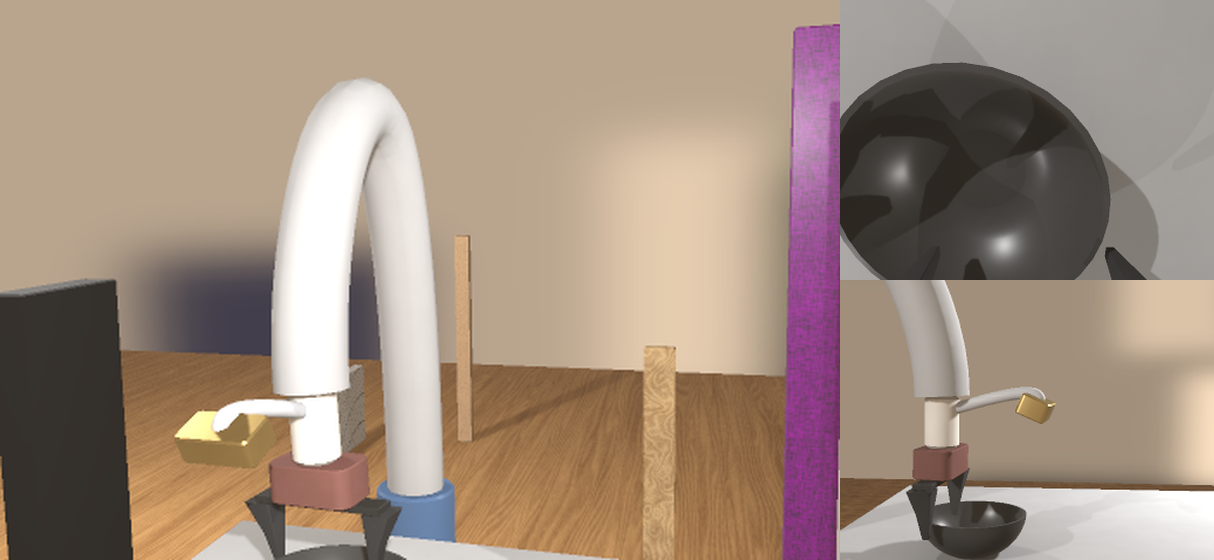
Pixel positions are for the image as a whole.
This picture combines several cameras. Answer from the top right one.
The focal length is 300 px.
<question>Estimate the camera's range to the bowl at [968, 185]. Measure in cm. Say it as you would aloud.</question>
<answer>Nineteen centimetres.</answer>
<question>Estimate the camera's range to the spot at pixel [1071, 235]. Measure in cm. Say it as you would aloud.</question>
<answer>Seventeen centimetres.</answer>
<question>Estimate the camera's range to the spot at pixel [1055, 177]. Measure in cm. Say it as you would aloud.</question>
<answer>Eighteen centimetres.</answer>
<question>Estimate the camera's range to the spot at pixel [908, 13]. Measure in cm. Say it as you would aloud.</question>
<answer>Sixteen centimetres.</answer>
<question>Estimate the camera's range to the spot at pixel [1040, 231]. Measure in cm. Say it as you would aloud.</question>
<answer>Eighteen centimetres.</answer>
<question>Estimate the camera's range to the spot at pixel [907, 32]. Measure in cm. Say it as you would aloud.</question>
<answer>Sixteen centimetres.</answer>
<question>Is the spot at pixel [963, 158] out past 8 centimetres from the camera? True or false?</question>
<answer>True.</answer>
